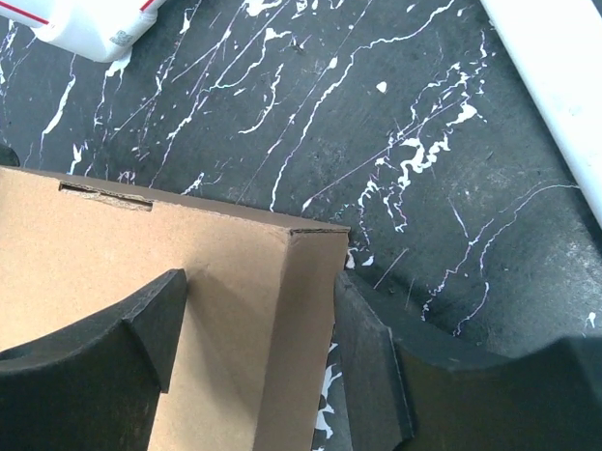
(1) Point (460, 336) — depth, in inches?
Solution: The camera is 6.6 inches from point (460, 336).
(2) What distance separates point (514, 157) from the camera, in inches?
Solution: Its depth is about 6.3 inches.
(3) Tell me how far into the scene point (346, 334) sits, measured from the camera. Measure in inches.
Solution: Estimated at 4.6 inches.
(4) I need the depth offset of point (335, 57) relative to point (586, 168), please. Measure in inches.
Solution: 2.4 inches farther.
